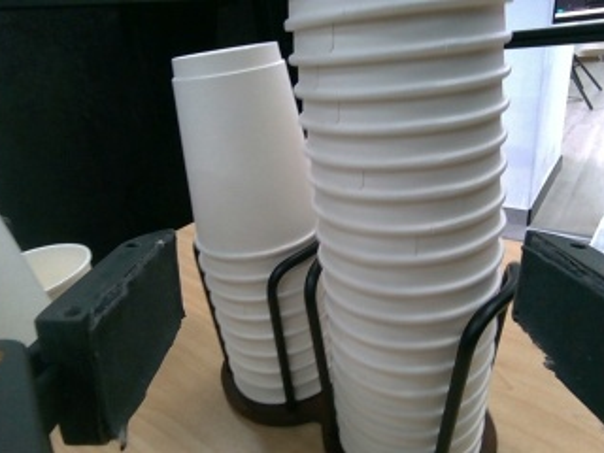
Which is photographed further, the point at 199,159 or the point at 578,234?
the point at 578,234

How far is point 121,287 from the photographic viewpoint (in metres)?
0.072

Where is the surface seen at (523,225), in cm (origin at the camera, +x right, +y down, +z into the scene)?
(93.4, -0.4, 170.1)

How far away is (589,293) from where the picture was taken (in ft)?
0.230

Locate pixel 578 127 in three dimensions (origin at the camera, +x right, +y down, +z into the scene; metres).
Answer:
(1.903, -0.682, 2.762)

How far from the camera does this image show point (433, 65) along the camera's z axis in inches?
5.22

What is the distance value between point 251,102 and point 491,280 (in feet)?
0.471

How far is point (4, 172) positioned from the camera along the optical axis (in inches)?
41.63

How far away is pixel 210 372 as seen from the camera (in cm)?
34.1

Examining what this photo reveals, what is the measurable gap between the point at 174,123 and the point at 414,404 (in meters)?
1.331

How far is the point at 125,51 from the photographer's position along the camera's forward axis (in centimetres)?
120.0

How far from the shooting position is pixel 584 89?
11.064 ft

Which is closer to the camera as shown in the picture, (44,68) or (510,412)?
(510,412)

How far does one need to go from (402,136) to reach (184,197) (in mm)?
1384

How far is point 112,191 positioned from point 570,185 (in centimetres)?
204.1

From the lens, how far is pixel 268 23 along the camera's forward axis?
4.705 ft

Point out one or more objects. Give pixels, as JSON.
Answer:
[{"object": "wire holder", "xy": [280, 319]}]
